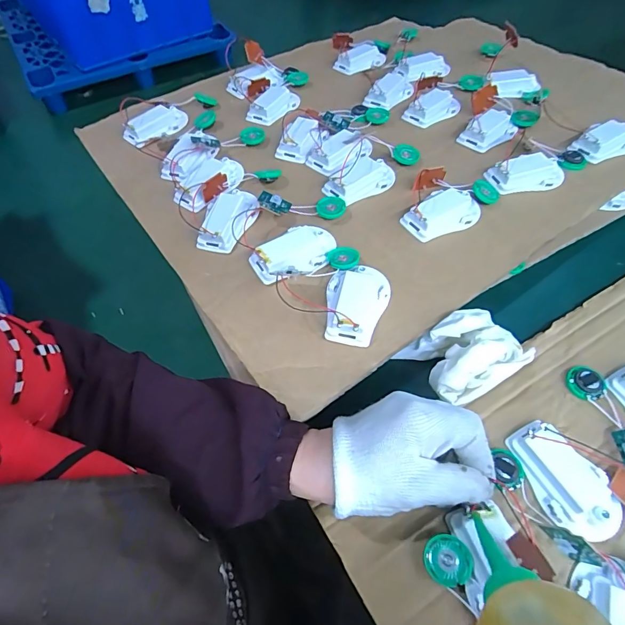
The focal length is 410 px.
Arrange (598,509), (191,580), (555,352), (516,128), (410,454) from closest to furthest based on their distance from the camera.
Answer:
(191,580) < (410,454) < (598,509) < (555,352) < (516,128)

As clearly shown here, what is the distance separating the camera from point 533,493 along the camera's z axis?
28.7cm

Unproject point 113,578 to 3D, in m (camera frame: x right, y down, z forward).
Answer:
(-0.083, 0.112, 0.171)

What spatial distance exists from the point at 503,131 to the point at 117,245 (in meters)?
1.700

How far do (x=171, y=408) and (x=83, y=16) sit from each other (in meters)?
2.123

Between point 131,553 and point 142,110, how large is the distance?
507 millimetres

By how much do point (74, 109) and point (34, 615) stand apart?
231.4 centimetres

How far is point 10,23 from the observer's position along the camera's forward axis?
6.761 feet

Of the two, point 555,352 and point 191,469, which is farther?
point 555,352

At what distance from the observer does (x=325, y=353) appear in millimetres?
332

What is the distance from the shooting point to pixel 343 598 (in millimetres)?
491

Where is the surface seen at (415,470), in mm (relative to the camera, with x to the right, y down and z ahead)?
(61, 94, 242)

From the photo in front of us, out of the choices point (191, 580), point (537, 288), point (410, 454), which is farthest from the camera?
point (537, 288)

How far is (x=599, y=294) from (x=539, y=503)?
209mm

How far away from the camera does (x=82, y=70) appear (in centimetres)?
184.9

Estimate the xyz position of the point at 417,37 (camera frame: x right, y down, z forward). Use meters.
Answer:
(0.160, -0.418, 0.619)

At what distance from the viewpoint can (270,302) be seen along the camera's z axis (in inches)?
14.28

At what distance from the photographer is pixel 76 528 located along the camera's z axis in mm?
168

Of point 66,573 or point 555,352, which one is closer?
point 66,573

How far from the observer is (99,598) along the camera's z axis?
16.4cm

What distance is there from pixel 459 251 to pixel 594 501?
218 mm

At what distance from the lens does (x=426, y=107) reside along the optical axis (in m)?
0.489
